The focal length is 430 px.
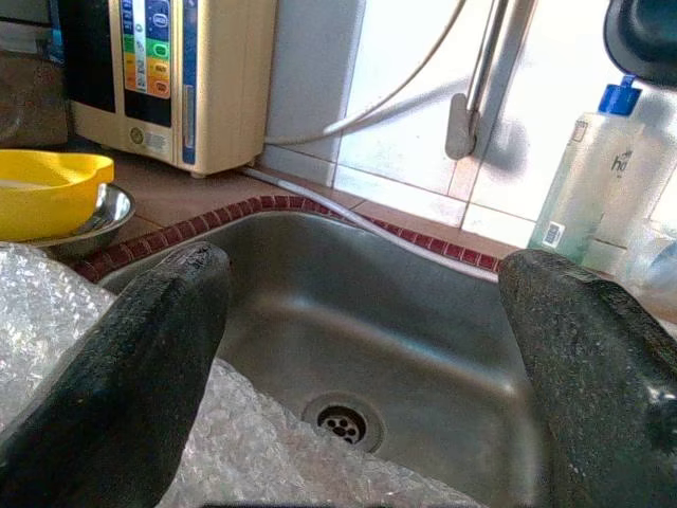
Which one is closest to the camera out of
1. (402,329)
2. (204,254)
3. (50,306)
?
(204,254)

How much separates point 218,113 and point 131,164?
0.482 feet

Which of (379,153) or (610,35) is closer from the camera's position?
(610,35)

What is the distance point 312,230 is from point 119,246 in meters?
0.238

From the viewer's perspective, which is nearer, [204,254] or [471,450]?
[204,254]

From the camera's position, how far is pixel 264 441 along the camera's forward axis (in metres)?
0.170

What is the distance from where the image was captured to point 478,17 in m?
0.476

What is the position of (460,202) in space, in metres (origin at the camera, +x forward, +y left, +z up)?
(0.546, -0.161, 0.058)

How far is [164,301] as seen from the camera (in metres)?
0.070

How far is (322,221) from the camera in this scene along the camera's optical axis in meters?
0.535

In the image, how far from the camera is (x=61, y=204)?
316 millimetres

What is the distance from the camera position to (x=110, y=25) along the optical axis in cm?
48.3

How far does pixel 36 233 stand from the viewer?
313mm

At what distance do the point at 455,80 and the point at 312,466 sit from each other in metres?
0.467

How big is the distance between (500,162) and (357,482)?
0.439 meters

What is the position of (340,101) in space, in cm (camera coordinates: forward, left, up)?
(57.3, -0.6, 19.8)

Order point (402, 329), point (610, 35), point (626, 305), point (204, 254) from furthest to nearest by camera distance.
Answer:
point (402, 329) > point (610, 35) > point (204, 254) > point (626, 305)

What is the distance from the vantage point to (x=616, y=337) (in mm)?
65

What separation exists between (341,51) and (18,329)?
1.593 ft

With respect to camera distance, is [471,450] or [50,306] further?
[471,450]

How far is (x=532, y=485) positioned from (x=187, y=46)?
556mm

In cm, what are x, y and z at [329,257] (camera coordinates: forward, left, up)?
(54.3, 0.8, -1.3)

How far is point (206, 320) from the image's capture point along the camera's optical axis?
0.084 m
